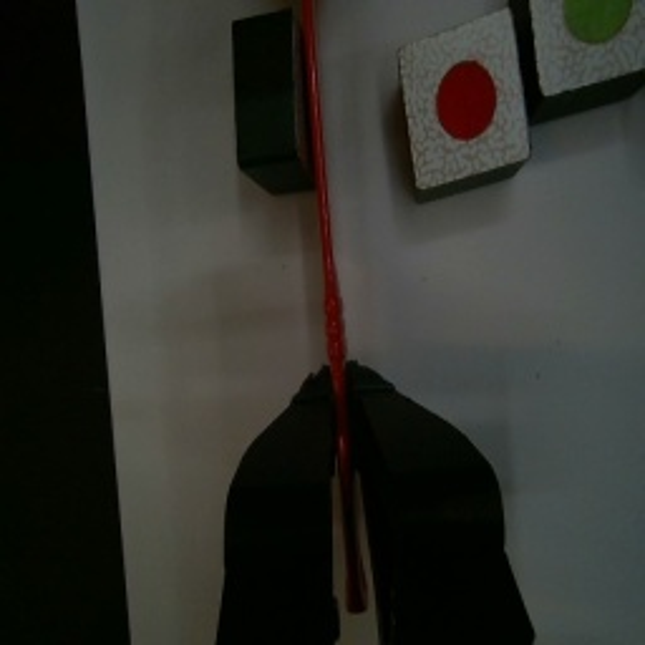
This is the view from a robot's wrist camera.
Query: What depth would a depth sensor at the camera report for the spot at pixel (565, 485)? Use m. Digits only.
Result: 0.134
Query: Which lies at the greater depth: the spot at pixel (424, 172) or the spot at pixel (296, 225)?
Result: spot at pixel (296, 225)
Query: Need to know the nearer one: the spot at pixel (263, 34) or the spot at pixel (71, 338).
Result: spot at pixel (263, 34)
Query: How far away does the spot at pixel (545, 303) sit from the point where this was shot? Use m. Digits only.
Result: 0.133
